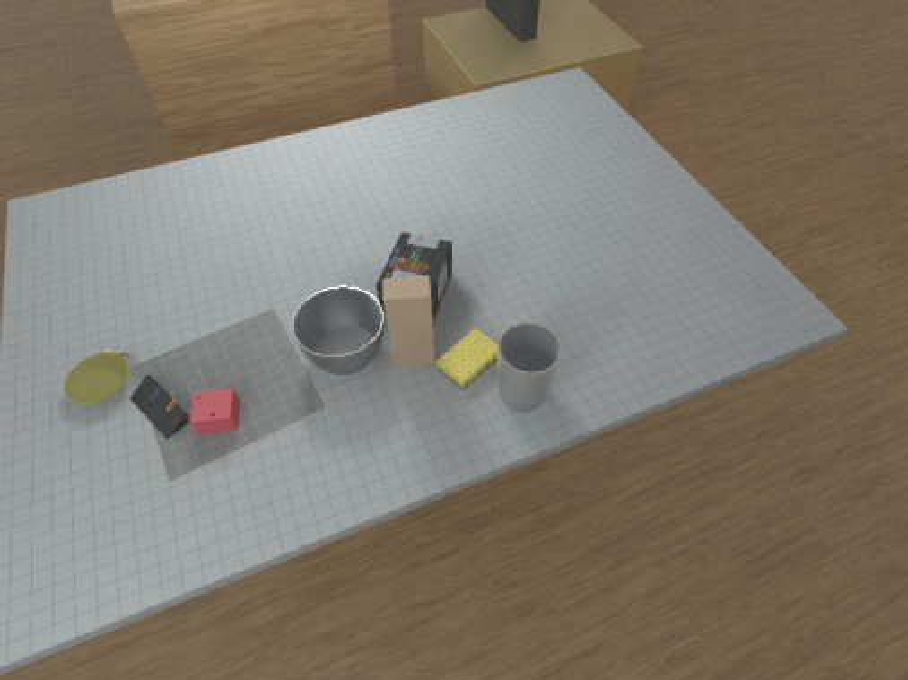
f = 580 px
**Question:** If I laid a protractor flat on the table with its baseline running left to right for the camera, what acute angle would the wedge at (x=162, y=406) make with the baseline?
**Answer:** 42 degrees

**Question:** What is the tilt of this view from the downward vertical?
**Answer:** 36 degrees

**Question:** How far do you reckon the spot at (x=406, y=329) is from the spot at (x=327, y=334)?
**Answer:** 199 mm

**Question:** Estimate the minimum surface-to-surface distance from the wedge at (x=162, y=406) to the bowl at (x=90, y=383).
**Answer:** 20 mm

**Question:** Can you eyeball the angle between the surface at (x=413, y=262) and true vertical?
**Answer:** 90 degrees

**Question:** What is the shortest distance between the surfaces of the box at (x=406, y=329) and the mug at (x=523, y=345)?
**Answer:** 114 mm

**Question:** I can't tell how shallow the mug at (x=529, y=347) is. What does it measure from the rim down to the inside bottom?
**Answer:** 128 mm

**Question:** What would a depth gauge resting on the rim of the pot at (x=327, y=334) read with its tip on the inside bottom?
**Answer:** 85 mm

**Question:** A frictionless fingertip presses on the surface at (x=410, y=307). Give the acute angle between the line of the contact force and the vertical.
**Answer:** 89 degrees

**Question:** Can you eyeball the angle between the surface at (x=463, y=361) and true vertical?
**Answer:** 90 degrees

